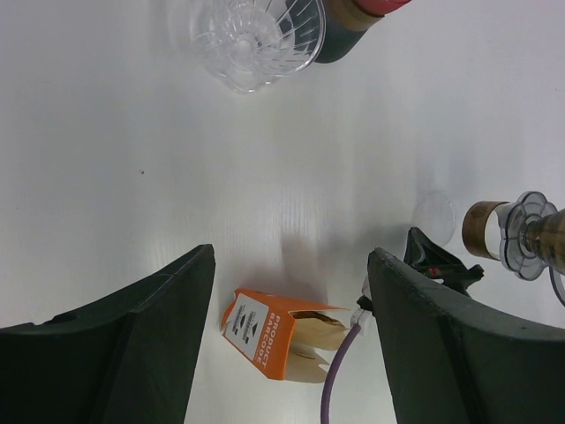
Question: From this vantage point, how far off is pixel <407, 324>? Reply in plain English.
Answer: It's roughly 9.9 cm from the lens.

Question: What's the depth of pixel <38, 59> in this frame? Reply in plain English.
Answer: About 29.9 cm.

Question: If you stretched a string from pixel <169, 102> straight to pixel <254, 306>, how long would it be? Reply in plain English.
Answer: That's roughly 21.8 cm.

